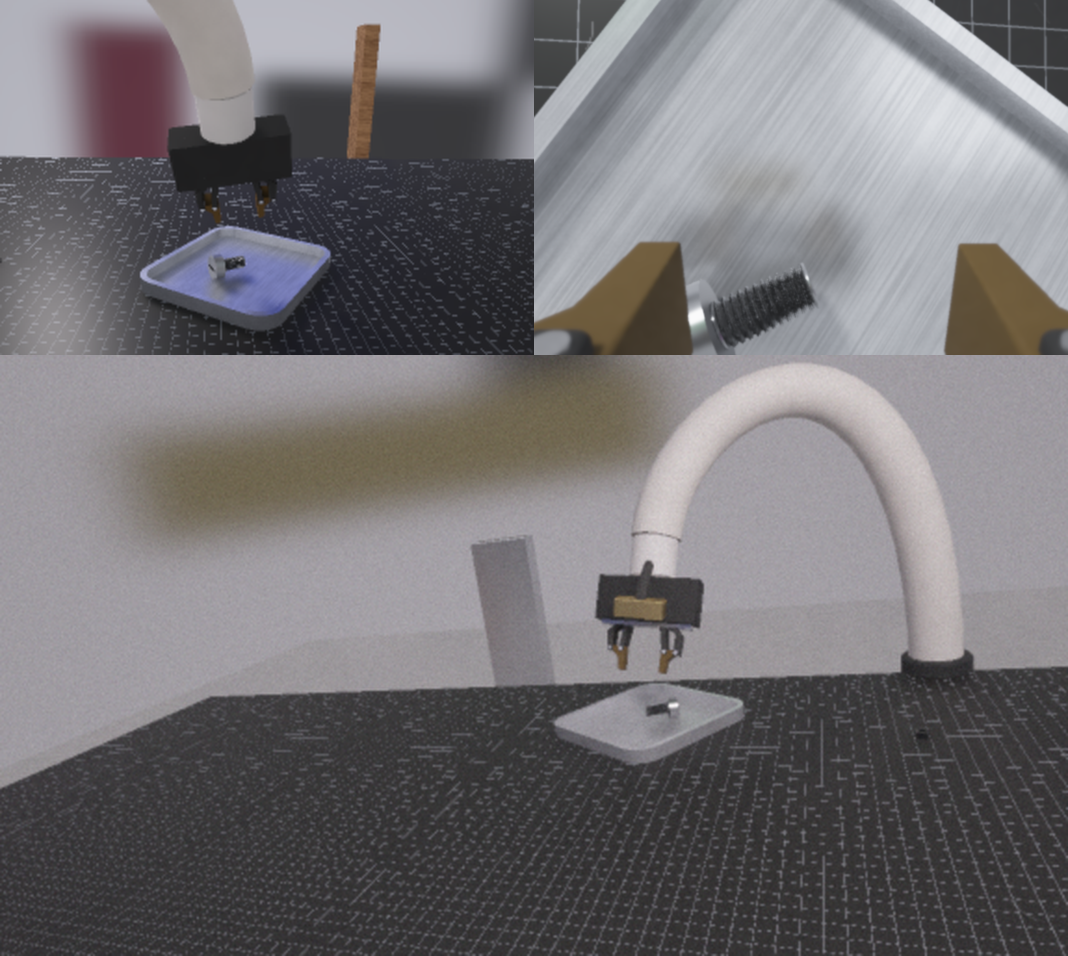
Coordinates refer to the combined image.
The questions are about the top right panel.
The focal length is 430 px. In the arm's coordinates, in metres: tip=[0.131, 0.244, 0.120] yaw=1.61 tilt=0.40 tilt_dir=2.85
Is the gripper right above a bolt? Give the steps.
Bolt: pixel (737, 322)
Where the gripper would land: (791, 242)
Offset right in the picture ≈ -0.018 m
Offset up in the picture ≈ -0.021 m
Picture right, in the arm's axes = (cos(yaw), sin(yaw)) = (cos(1.61), sin(1.61)) = (-0.039, 0.999)
Picture up, in the arm's axes = (-sin(yaw), cos(yaw)) = (-0.999, -0.039)
Move = offset right × picture right + offset up × picture up = -0.018 × (-0.039, 0.999) + (-0.021) × (-0.999, -0.039) = (0.022, -0.017) m
Target = tip + move = (0.131, 0.244) + (0.022, -0.017) = (0.153, 0.227) m
Length of the move = √(0.022² + (-0.017)²) = 0.028 m
Lined up (within 0.02 m)? 0.028 ≥ 0.02, so no
